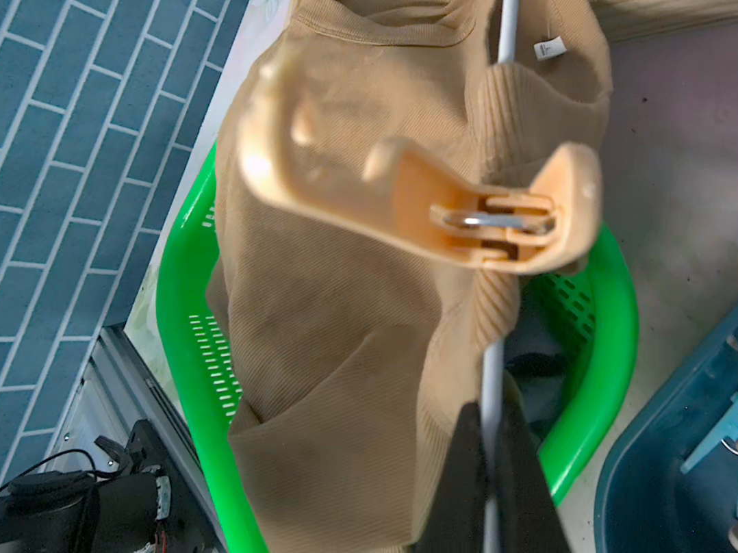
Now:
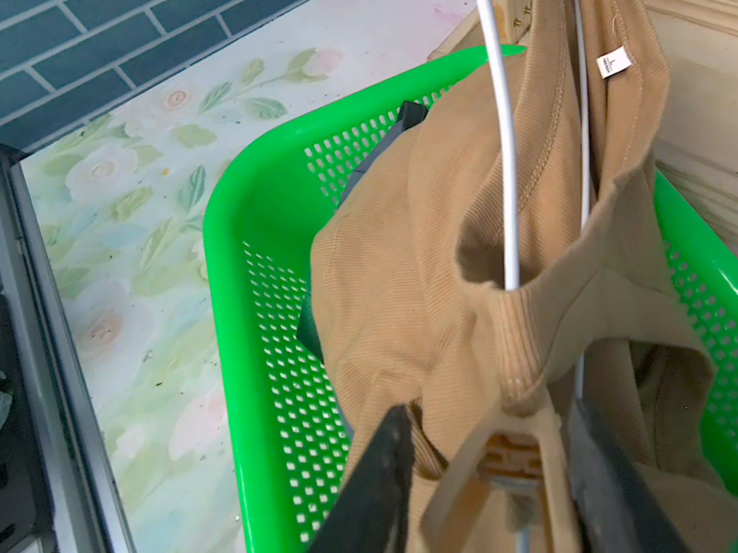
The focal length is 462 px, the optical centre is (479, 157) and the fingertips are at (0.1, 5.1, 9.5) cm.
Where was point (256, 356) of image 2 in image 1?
[208, 390]
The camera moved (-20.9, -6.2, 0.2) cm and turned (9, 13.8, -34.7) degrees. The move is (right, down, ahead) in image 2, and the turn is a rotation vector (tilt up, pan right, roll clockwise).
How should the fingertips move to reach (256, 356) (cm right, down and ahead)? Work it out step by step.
In image 1: (208, 390)
Lens distortion: small
Corrected for the turn = (208, 390) rotated by (-9, -13.8, 34.7) degrees = (-145, 246)
Parallax in x = -145 − 256 = -401 px
Pixels from centre = -145 − 479 = -624 px
Depth = (focal length × move right − pixels from centre × move ahead) / parallax = (462 × (-20.9) − (-624) × 0.2) / (-401) = (-9655.8 − (-124.8)) / (-401) = -9531 / (-401) = 23.8 cm
Right of the camera ≈ -11.6 cm
Down from the camera ≈ 9.6 cm
From the fingertips = (right, down, depth) − fingertips = (-11.6, 9.6, 23.8) − (0.1, 5.1, 9.5) = (-11.7, 4.5, 14.3) cm
Would closing now pinch that exact spot? no
